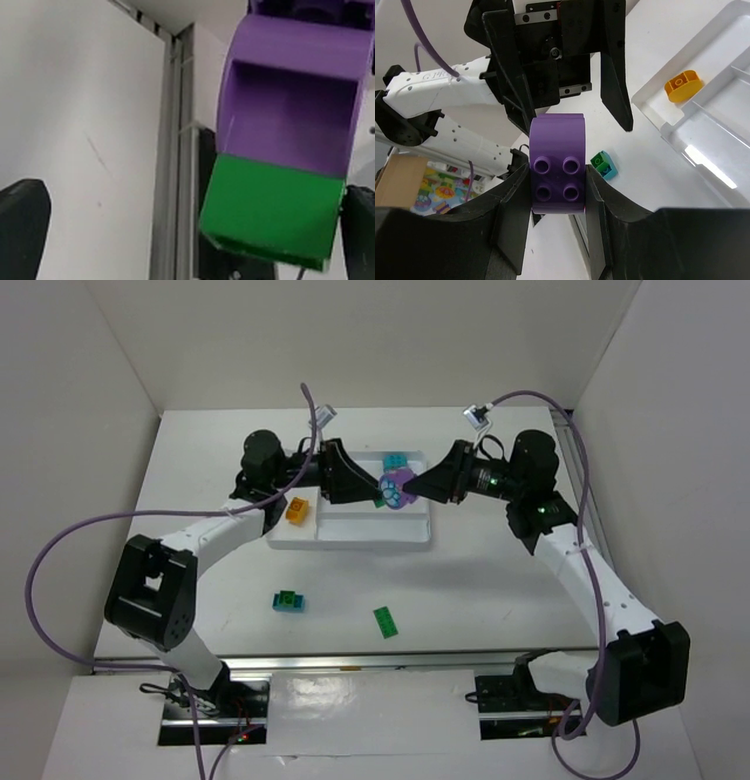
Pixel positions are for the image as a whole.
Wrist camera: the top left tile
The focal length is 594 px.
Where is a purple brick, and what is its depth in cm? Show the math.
Position in the image: (296, 104)
Opposite edges: (232, 44), (368, 73)
Size in the image = sqrt((368 - 232)^2 + (73 - 44)^2) = 139 px
True size: about 3.1 cm
Depth = focal length * true size / size in the image = 594 * 3.1 / 139 = 13.2 cm
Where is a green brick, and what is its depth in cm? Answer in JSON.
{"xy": [270, 210], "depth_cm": 13.8}
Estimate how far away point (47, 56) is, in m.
0.570
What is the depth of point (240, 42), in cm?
13.8
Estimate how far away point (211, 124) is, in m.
0.707
